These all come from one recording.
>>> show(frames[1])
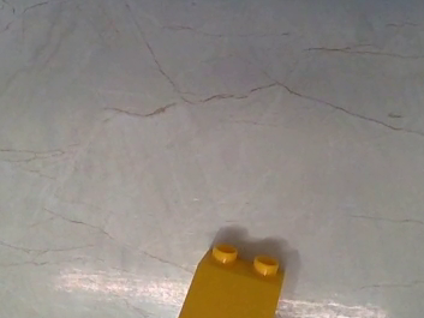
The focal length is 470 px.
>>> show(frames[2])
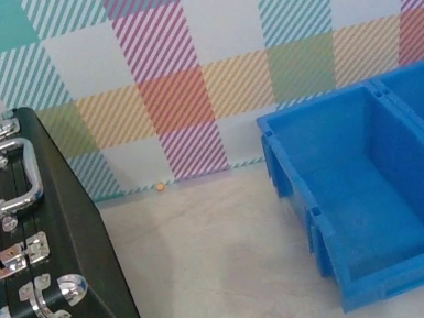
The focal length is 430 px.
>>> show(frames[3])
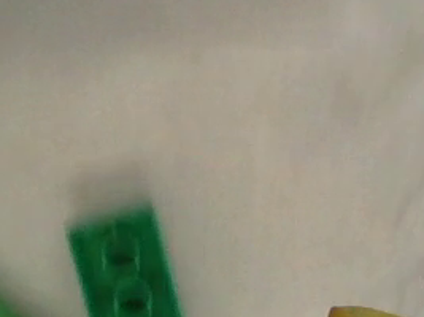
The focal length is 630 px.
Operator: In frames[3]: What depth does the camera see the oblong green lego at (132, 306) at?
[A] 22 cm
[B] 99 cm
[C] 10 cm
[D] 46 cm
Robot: A
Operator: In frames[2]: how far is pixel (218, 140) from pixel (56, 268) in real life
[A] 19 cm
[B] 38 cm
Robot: B
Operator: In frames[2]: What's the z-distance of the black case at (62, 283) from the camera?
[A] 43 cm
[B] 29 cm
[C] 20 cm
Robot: B
